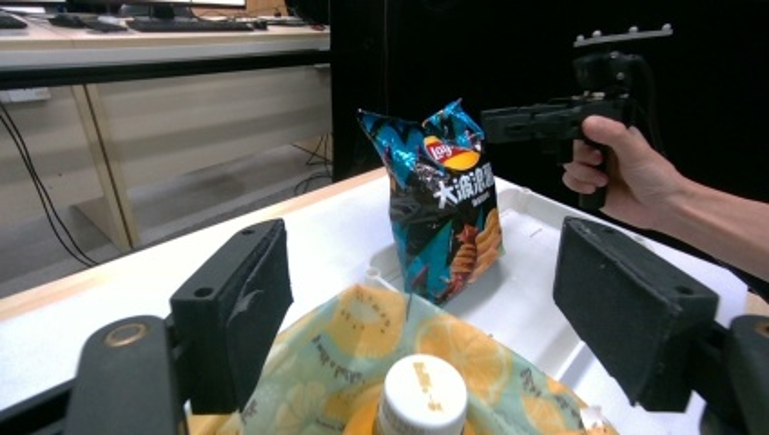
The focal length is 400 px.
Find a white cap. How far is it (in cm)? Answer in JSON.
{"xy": [423, 403], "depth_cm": 13.2}
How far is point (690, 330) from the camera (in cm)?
6.5
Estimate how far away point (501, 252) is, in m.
0.42
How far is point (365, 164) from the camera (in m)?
1.76
